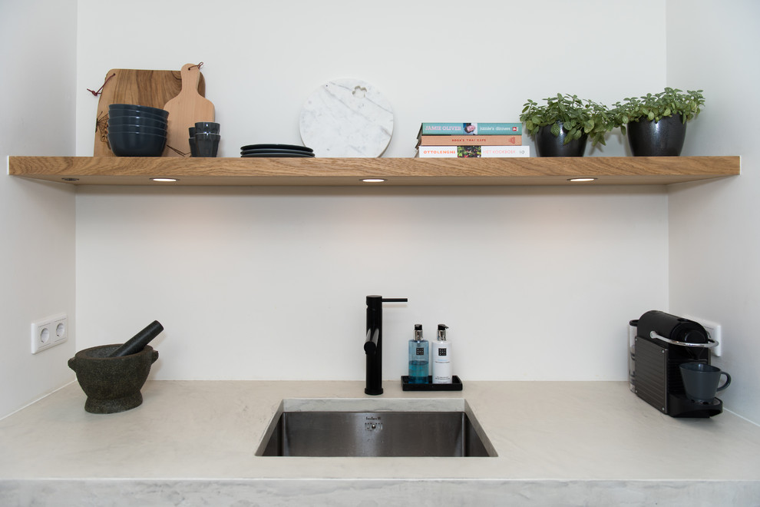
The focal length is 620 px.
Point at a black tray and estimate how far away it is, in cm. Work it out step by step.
Pixel: (431, 385)
Endpoints: (401, 384), (461, 385)
Size in pixels = √((461 − 401)² + (385 − 384)²) = 60 px
True size ≈ 15.5 cm
Depth = focal length × true size / size in pixels = 620 × 15.5 / 60 = 160.2 cm
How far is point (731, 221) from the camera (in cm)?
144.4
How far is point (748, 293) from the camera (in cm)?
139.8
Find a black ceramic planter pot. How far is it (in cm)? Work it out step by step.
Pixel: (657, 137)
Endpoints: (628, 140), (685, 133)
Size in pixels = √((685 − 628)² + (140 − 133)²) = 57 px
True size ≈ 14.0 cm
Depth = focal length × true size / size in pixels = 620 × 14.0 / 57 = 152.3 cm
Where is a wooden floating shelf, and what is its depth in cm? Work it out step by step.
Pixel: (374, 167)
Endpoints: (8, 173), (739, 167)
Size in pixels = √((739 − 8)² + (173 − 167)²) = 731 px
True size ≈ 167.9 cm
Depth = focal length × true size / size in pixels = 620 × 167.9 / 731 = 142.4 cm
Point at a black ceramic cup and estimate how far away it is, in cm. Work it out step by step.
Pixel: (702, 381)
Endpoints: (681, 375), (727, 386)
Size in pixels = √((727 − 681)² + (386 − 375)²) = 47 px
True size ≈ 10.4 cm
Depth = focal length × true size / size in pixels = 620 × 10.4 / 47 = 137.2 cm
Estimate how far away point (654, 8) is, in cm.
166.3
